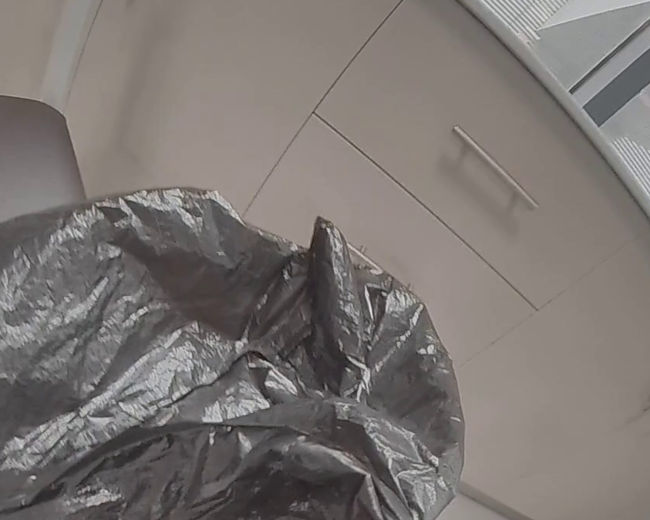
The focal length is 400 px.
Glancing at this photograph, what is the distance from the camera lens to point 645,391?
1.866 ft

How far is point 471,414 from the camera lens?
71.1 centimetres

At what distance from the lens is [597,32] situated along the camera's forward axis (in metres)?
0.805

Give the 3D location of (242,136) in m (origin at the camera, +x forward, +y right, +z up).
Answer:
(0.580, -0.121, 0.178)

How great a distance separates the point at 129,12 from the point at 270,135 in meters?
0.288

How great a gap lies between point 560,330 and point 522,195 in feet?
0.850

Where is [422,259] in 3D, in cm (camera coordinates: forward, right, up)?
(58.9, 14.4, 0.3)

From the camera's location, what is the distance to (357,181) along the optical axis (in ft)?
1.846

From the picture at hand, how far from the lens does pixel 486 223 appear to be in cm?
53.3

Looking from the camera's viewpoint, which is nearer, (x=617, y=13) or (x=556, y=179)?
(x=556, y=179)

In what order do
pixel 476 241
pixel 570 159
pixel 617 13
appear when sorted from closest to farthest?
pixel 570 159 → pixel 476 241 → pixel 617 13

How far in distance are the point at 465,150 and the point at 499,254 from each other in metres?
0.162

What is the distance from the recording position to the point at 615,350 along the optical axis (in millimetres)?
554

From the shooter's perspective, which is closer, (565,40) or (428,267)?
(428,267)

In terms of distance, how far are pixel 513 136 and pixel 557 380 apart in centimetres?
44.7

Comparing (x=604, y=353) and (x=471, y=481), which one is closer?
(x=604, y=353)

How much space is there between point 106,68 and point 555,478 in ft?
3.974

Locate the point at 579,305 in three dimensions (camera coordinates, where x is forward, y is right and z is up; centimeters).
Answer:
(54.1, 39.6, -6.2)

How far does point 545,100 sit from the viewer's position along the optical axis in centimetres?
43.5

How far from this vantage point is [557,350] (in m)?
0.588

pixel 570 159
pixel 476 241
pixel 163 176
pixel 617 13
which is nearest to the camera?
pixel 570 159

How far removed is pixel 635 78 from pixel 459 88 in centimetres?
60.0

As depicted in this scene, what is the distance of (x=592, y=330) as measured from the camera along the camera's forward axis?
55.3 centimetres
